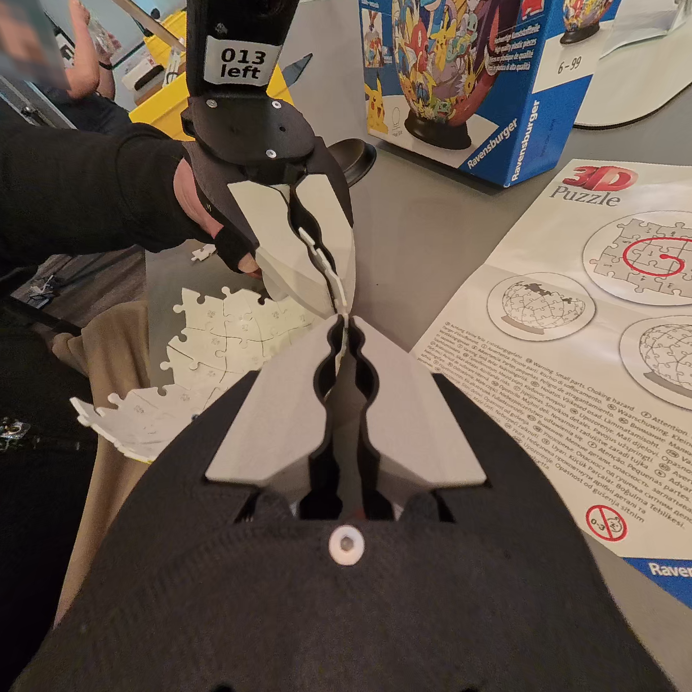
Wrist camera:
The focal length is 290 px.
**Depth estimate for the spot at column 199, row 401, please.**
Approx. 0.176m.

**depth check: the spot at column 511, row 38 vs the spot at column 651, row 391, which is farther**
The spot at column 511, row 38.

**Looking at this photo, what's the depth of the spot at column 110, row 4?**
Approx. 3.029m.

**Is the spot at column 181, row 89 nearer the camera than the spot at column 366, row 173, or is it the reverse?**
The spot at column 366, row 173.

